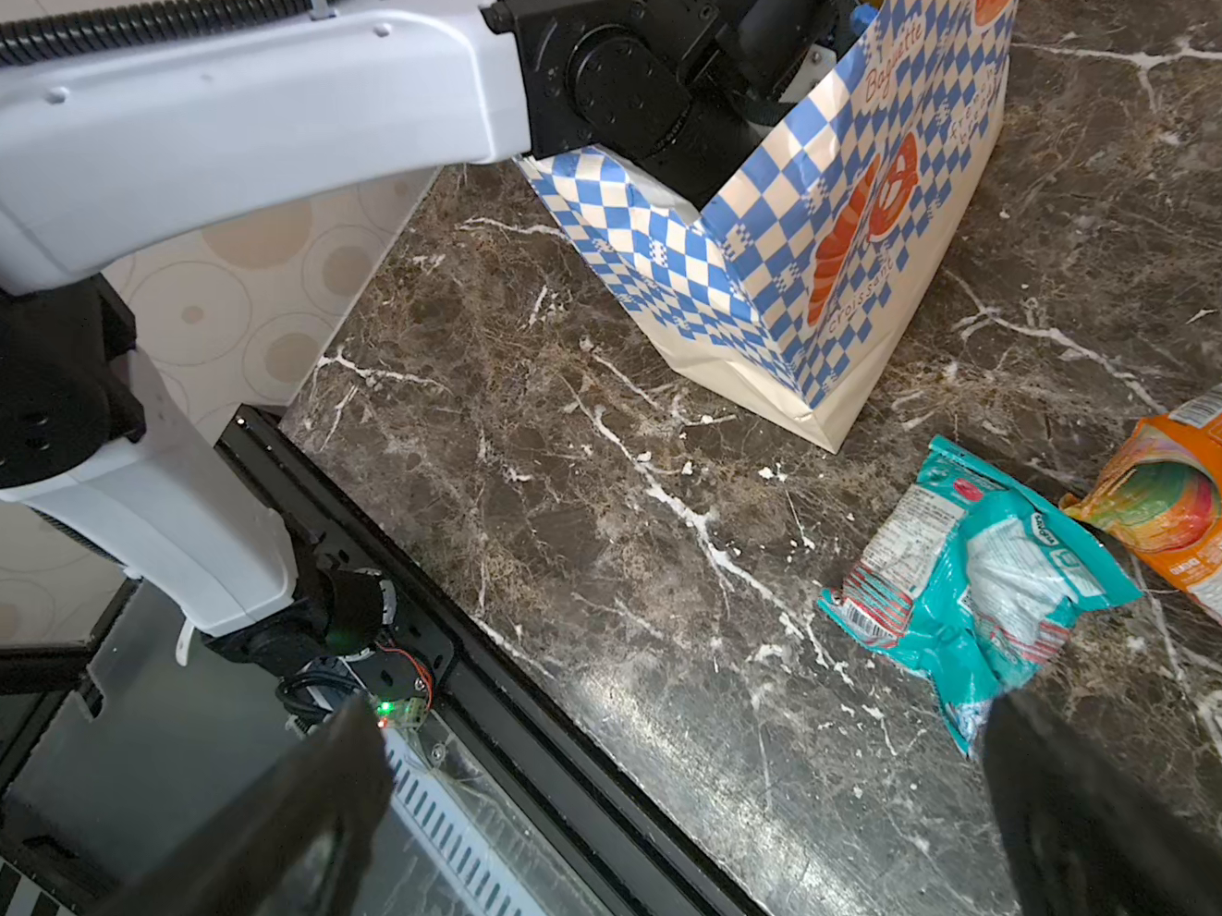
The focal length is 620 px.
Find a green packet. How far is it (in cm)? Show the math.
Location: (977, 576)
Edge pixels: (892, 659), (1050, 503)
Size in the image = √((1050 − 892)² + (659 − 503)²) = 222 px
Actual size ≈ 12.7 cm
Depth = focal length × actual size / size in the image = 620 × 12.7 / 222 = 35.5 cm
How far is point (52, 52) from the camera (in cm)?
18.1
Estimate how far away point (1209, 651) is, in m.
0.34
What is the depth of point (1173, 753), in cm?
33.6
